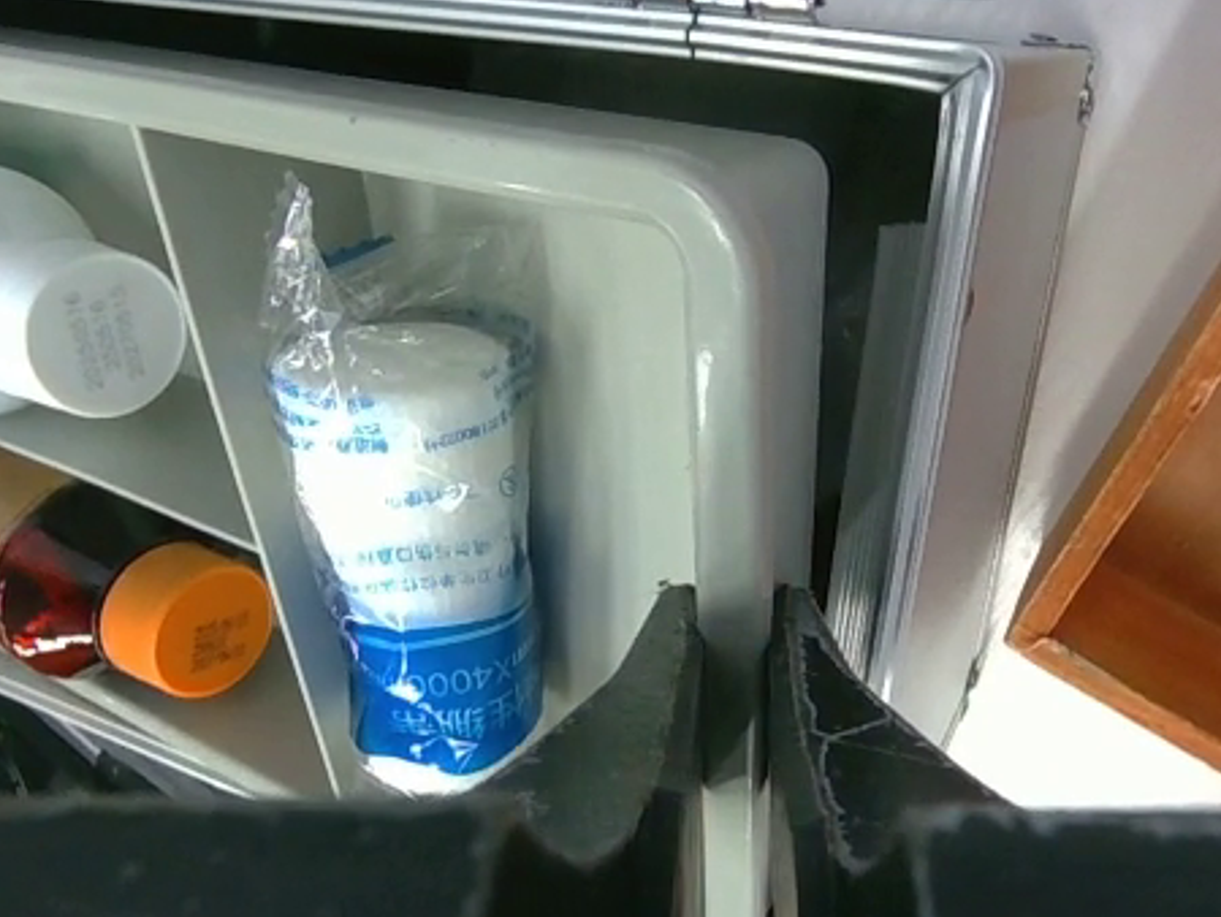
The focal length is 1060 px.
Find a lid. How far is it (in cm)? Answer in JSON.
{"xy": [185, 628], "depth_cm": 20.8}
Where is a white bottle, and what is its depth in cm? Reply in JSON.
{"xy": [14, 310], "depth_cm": 17.0}
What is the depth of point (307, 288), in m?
0.150
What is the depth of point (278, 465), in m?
0.169
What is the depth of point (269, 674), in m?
0.234
